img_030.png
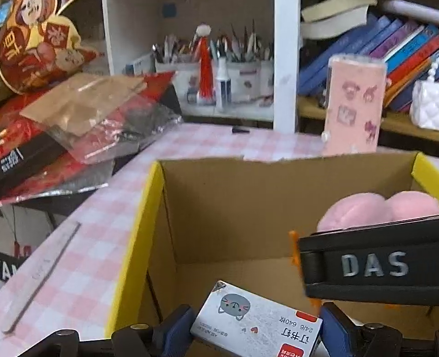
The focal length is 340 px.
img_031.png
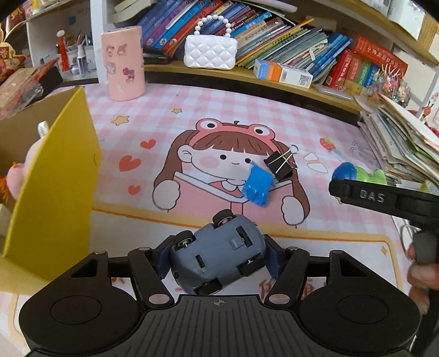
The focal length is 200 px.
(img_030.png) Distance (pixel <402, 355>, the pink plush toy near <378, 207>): 7.8 centimetres
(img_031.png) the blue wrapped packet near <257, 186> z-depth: 24.0 centimetres
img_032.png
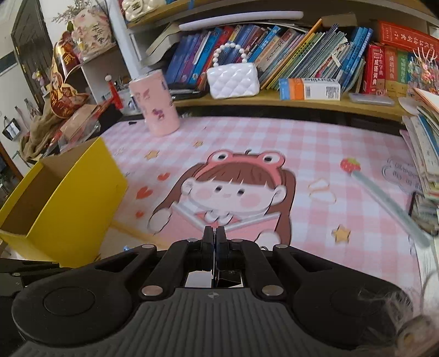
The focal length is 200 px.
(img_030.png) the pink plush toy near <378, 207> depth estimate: 14.4 centimetres
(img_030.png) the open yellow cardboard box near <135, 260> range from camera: 18.5 centimetres
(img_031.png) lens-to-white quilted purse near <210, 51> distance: 40.0 centimetres
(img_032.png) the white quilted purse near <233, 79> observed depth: 45.3 centimetres
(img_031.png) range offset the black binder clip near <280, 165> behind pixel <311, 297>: 22.4 centimetres
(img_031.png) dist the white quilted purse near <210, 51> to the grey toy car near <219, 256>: 46.2 centimetres
